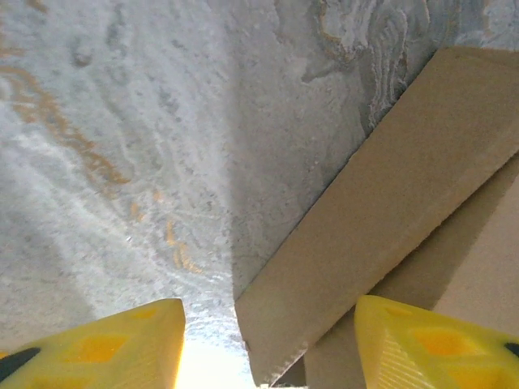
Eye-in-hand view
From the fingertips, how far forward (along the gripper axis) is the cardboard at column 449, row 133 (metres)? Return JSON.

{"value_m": 0.023}

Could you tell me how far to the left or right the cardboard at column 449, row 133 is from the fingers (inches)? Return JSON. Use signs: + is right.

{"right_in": 2.1}

